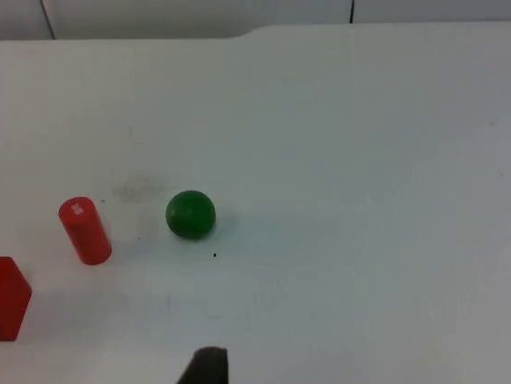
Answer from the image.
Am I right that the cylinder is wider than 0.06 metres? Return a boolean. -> false
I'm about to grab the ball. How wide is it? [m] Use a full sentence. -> The span of the ball from edge to edge is 0.043 metres.
